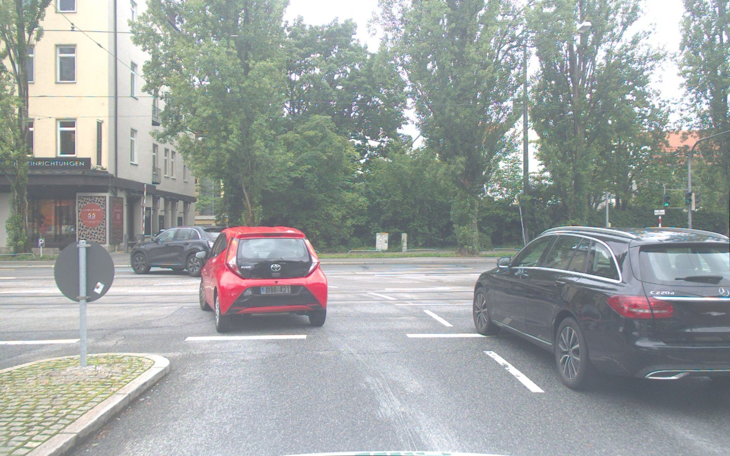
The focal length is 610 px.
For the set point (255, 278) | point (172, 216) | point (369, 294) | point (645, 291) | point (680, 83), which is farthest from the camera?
point (172, 216)

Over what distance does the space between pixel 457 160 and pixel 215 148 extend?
12.1 metres

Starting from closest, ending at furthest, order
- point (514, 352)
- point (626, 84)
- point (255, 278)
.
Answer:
point (514, 352) < point (255, 278) < point (626, 84)

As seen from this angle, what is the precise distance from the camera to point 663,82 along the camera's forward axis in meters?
34.7

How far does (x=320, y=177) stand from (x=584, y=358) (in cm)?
3378

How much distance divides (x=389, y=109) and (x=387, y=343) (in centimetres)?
4099

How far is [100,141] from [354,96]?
18.1 meters

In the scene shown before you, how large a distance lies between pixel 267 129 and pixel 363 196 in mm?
10127

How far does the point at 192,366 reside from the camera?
22.1 feet

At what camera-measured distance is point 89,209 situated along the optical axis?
37535 millimetres

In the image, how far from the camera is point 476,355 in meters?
7.17

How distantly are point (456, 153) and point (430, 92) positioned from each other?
466 centimetres

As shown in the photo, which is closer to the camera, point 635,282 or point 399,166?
point 635,282

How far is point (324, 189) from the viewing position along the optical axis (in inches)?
1496

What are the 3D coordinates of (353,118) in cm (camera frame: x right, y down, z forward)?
(-163, -951, 5792)

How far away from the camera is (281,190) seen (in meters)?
35.8

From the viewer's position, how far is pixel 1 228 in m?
37.6

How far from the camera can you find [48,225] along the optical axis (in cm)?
4456

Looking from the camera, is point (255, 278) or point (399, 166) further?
point (399, 166)

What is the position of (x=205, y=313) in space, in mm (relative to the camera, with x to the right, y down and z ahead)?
(-2888, 1483, 10717)

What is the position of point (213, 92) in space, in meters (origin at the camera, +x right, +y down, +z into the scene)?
(-7.41, -5.92, 28.96)

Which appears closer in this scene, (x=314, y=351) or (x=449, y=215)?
(x=314, y=351)

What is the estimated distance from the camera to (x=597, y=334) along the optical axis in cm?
541
